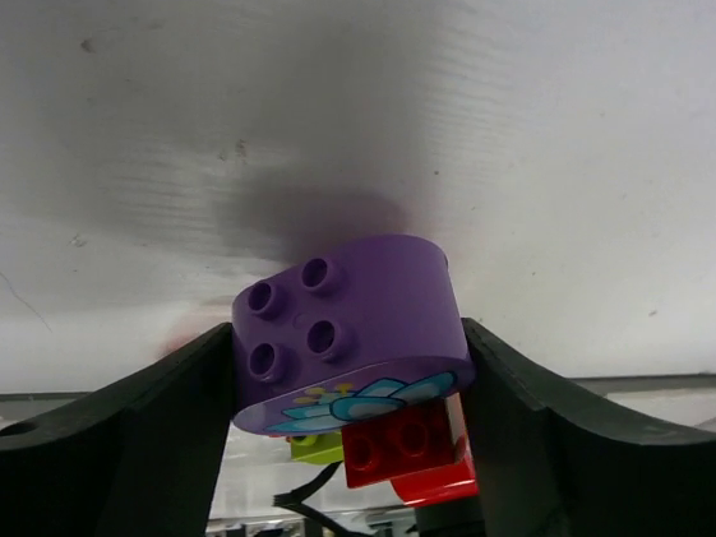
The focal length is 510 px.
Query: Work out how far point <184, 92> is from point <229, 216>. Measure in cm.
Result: 4.0 centimeters
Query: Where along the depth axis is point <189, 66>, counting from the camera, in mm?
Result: 92 millimeters
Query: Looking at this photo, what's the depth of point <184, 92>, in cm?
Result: 9.7 centimeters
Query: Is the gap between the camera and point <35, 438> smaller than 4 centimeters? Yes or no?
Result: No
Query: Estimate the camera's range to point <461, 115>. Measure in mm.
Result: 112 millimeters
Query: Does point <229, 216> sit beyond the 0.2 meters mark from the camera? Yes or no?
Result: No
